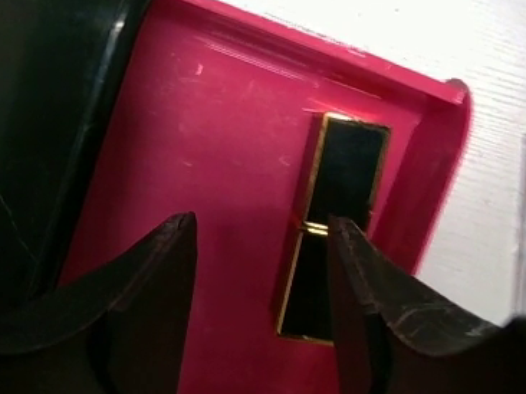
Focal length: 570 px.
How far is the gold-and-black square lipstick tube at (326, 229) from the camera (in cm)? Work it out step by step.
True size ≈ 7.3 cm
Edges: (301, 339), (353, 119)
Size in pixels = √((353 - 301)² + (339 - 119)²) = 226 px
Distance from the camera = focal length × true size / size in pixels = 570 × 7.3 / 226 = 18.4 cm
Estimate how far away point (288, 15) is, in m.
0.319
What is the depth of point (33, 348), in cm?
6.1
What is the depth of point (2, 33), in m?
0.140
